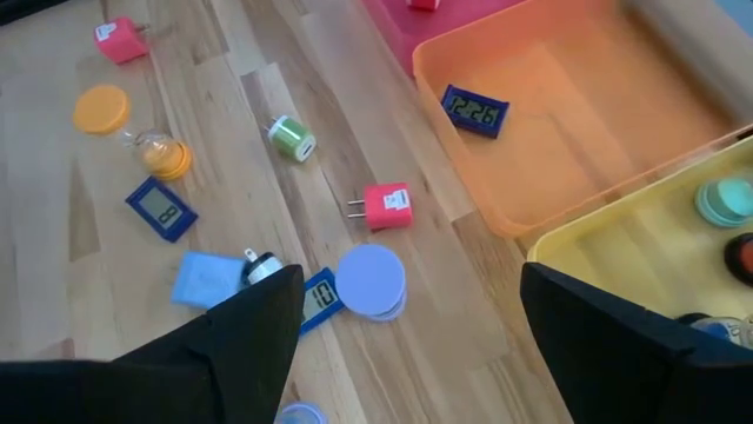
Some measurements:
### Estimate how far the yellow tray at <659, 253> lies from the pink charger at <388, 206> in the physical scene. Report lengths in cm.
23.4

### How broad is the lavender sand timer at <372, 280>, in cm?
4.4

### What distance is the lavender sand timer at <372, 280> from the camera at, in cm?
23.5

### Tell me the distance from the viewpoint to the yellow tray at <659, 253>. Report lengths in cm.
32.1

